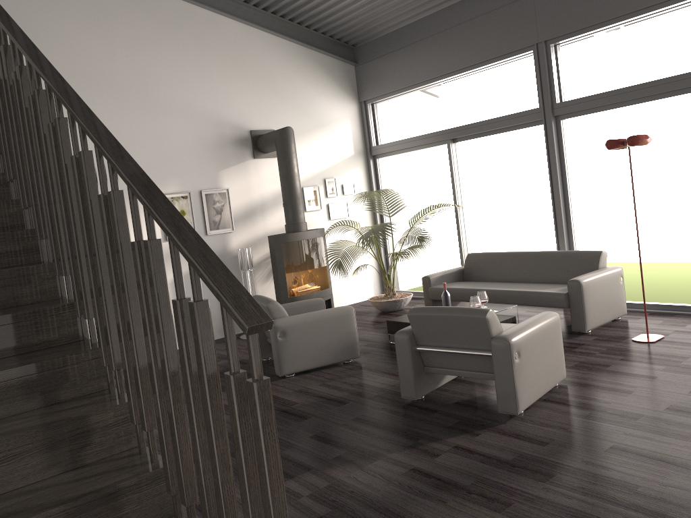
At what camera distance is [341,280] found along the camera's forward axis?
9.00m

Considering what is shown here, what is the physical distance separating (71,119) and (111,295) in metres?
0.70

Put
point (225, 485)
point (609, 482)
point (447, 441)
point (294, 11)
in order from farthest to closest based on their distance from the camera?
point (294, 11) > point (447, 441) > point (609, 482) > point (225, 485)

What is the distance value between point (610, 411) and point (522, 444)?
73 cm

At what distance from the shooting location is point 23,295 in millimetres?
2766

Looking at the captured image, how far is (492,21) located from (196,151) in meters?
4.01

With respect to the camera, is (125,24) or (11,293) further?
(125,24)

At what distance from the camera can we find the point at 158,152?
7.32 m

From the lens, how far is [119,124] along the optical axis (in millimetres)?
7042

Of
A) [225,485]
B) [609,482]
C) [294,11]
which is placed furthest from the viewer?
[294,11]

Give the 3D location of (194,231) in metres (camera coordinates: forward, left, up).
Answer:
(1.65, 0.42, 0.01)

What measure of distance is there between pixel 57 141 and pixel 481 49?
237 inches

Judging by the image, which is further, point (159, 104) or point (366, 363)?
point (159, 104)

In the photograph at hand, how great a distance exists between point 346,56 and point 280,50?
3.92 feet

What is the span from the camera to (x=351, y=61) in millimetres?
9267

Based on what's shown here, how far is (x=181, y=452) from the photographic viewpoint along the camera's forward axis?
6.05 feet

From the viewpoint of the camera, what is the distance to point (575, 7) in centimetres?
643

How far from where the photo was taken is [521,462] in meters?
3.26

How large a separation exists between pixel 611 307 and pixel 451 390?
7.64 feet

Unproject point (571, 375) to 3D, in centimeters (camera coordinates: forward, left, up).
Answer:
(459, -173, -107)

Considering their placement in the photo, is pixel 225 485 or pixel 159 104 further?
pixel 159 104

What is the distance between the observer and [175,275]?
1701mm

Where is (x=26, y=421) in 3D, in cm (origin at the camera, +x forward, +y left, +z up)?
(214, 114, -67)
